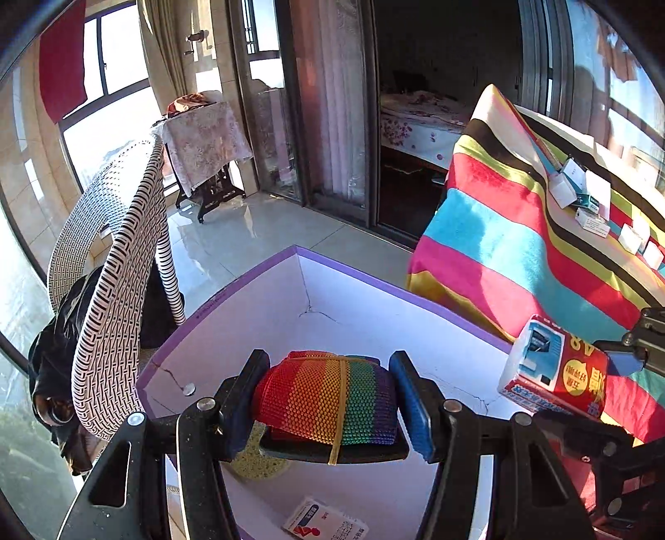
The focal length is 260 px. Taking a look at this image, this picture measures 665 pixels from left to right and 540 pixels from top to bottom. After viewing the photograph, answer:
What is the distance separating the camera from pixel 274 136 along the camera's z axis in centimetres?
137.0

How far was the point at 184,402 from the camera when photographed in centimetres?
23.1

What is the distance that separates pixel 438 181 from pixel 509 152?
152.0cm

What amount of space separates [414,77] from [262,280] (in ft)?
11.56

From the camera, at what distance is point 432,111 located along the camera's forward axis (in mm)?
1516

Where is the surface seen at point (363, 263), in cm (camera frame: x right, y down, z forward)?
(15.2, -10.6, 112.6)

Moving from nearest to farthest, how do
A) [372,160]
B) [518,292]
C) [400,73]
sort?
[518,292], [372,160], [400,73]

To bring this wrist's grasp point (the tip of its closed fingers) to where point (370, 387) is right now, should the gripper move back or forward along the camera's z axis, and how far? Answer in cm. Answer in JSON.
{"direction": "back", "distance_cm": 4.0}

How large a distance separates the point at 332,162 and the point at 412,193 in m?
0.57

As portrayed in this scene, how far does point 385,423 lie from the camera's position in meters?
0.08

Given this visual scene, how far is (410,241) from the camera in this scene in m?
1.17

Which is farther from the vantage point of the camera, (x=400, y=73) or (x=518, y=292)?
(x=400, y=73)

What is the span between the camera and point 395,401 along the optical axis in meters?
0.09

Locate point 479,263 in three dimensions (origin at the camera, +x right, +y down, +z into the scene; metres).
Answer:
(0.128, -0.020, 0.190)

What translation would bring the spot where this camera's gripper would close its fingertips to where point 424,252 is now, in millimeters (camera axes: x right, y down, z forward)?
(88, -66, 90)

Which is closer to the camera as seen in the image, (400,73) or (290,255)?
(290,255)

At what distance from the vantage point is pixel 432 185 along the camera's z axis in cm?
159.5

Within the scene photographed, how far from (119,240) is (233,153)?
1.48 m

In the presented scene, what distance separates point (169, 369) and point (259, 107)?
1637 millimetres

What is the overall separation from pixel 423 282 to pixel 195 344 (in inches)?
9.17

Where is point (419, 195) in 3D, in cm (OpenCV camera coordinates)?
(58.0, -58.0, 148.9)

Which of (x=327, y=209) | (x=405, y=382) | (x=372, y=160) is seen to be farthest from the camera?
(x=327, y=209)

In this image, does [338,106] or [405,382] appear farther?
[338,106]

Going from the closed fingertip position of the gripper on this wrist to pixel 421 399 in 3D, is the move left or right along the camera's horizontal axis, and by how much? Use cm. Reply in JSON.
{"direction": "right", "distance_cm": 3.3}

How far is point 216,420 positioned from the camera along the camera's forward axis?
69 mm

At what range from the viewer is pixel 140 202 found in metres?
0.20

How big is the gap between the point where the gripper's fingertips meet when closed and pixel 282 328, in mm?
204
